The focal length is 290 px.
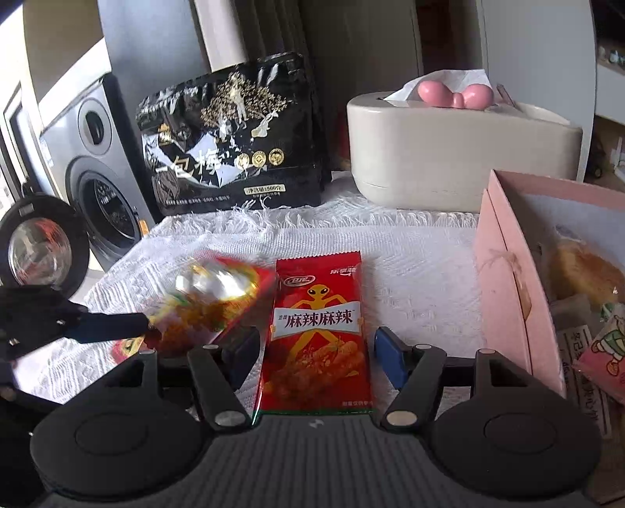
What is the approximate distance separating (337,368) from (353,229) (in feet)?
0.455

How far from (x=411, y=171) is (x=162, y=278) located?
243 mm

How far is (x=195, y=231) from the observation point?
0.299 meters

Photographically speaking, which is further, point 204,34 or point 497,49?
point 497,49

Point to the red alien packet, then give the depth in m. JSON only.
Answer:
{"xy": [316, 332], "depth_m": 0.163}

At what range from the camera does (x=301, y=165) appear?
0.904 feet

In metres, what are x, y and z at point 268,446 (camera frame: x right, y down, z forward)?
(-0.009, 0.035, 0.047)

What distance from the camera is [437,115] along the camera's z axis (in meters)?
0.195

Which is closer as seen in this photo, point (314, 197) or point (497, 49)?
point (314, 197)

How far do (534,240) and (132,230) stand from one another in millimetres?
1070

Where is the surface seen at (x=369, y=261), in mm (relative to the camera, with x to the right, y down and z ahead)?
(40, -1, 218)

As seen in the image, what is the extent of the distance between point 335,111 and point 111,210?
946 mm

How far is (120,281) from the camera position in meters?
0.256

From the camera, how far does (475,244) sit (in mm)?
203

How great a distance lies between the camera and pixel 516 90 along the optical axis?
2.085 feet

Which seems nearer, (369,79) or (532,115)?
(532,115)

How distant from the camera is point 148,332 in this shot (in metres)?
0.166

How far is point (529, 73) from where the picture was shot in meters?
0.575
